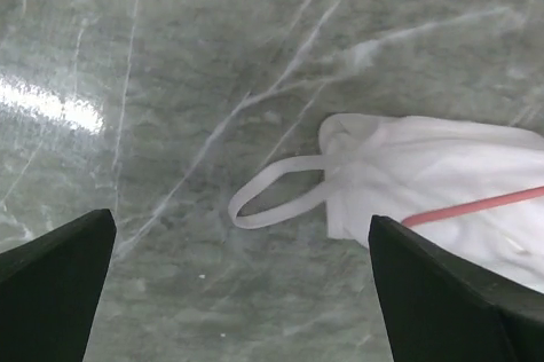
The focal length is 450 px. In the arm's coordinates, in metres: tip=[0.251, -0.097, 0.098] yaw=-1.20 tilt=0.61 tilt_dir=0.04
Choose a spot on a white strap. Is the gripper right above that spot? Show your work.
White strap: pixel (294, 207)
Spot straight below the gripper: (211, 153)
Offset right in the picture ≈ 0.046 m
Offset up in the picture ≈ -0.034 m
Picture right, in the arm's axes = (cos(yaw), sin(yaw)) = (cos(-1.20), sin(-1.20)) = (0.362, -0.932)
Picture up, in the arm's axes = (-sin(yaw), cos(yaw)) = (0.932, 0.362)
Move = offset right × picture right + offset up × picture up = 0.046 × (0.362, -0.932) + (-0.034) × (0.932, 0.362) = (-0.015, -0.055) m
Target = tip + move = (0.251, -0.097) + (-0.015, -0.055) = (0.236, -0.152) m
Distance to move = √((-0.015)² + (-0.055)²) = 0.057 m
Lined up (within 0.02 m)? 0.057 ≥ 0.02, so no
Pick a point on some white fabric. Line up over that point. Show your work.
White fabric: pixel (399, 167)
Spot straight below the gripper: (211, 153)
Offset right in the picture ≈ 0.105 m
Offset up in the picture ≈ -0.013 m
Picture right, in the arm's axes = (cos(yaw), sin(yaw)) = (cos(-1.20), sin(-1.20)) = (0.362, -0.932)
Picture up, in the arm's axes = (-sin(yaw), cos(yaw)) = (0.932, 0.362)
Move = offset right × picture right + offset up × picture up = 0.105 × (0.362, -0.932) + (-0.013) × (0.932, 0.362) = (0.026, -0.103) m
Target = tip + move = (0.251, -0.097) + (0.026, -0.103) = (0.277, -0.200) m
Distance to move = √(0.026² + (-0.103)²) = 0.106 m
Lined up before moving (within 0.02 m)? 0.106 ≥ 0.02, so no
